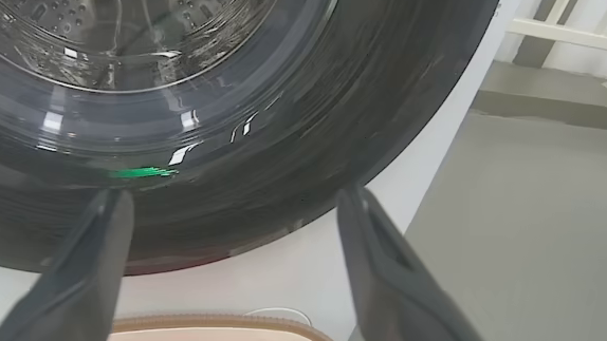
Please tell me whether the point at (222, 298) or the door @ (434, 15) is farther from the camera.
the point at (222, 298)
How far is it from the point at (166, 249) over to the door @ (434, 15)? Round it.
27 centimeters
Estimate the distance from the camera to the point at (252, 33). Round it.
40 centimeters
